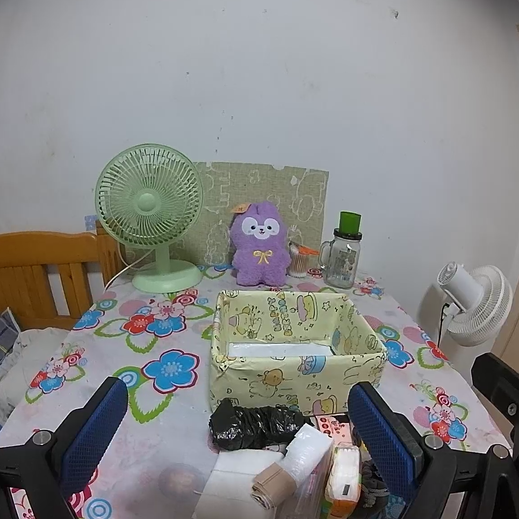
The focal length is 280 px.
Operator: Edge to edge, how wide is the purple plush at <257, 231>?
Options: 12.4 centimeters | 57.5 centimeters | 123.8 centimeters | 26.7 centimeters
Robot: 12.4 centimeters
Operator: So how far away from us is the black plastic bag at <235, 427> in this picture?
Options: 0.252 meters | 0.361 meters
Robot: 0.252 meters
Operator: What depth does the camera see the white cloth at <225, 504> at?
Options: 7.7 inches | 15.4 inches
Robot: 7.7 inches
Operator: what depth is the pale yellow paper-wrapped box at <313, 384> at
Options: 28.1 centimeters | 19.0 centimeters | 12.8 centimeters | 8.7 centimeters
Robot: 28.1 centimeters
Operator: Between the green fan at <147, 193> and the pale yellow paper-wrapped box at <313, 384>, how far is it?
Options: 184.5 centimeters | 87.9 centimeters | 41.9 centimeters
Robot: 41.9 centimeters
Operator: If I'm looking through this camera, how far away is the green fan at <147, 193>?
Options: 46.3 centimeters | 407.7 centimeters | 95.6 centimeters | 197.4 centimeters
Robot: 46.3 centimeters
